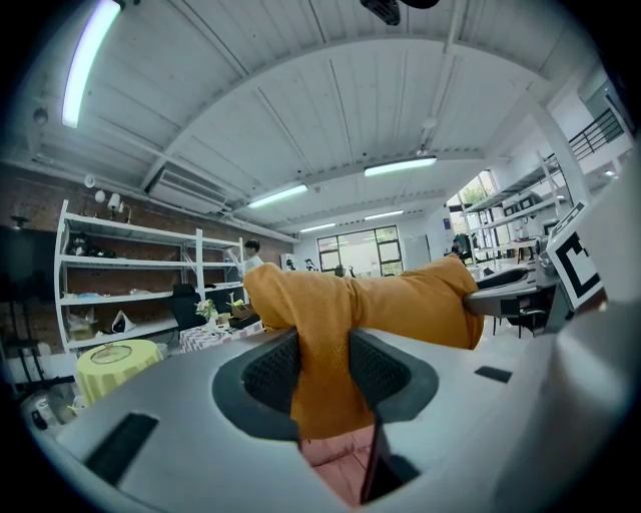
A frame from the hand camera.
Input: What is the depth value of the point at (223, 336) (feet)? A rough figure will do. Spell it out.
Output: three feet
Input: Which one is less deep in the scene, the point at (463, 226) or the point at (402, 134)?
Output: the point at (402, 134)
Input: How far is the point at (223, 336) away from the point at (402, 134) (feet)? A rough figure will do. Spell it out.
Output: eleven feet
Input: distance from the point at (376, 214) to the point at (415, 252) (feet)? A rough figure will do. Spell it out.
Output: seven feet
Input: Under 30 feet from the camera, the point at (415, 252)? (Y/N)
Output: Y
